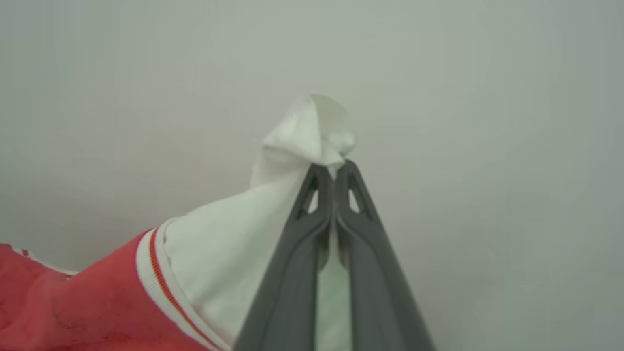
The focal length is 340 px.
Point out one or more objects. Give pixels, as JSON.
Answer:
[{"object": "garment", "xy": [33, 317]}]

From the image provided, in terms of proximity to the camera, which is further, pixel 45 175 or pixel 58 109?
pixel 45 175

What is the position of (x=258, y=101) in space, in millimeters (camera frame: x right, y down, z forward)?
(-43, -60, 267)

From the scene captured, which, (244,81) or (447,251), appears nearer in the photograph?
(244,81)

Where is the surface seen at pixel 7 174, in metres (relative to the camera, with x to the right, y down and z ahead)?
(-0.299, -0.001, 0.332)

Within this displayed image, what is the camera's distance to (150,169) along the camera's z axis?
31.0cm

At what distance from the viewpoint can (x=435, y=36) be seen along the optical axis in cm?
22.7

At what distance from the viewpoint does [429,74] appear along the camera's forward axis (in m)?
0.24

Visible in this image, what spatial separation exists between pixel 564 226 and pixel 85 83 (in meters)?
0.44

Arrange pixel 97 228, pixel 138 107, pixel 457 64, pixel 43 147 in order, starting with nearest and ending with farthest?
pixel 457 64
pixel 138 107
pixel 43 147
pixel 97 228

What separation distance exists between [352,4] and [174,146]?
7.50 inches

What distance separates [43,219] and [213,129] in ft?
0.74

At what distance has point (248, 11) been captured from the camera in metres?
0.23

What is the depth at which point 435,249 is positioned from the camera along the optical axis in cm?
32.2

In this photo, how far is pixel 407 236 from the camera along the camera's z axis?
31.8 centimetres

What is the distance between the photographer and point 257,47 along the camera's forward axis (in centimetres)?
24.6

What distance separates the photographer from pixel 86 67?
26.8 cm

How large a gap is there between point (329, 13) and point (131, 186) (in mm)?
240
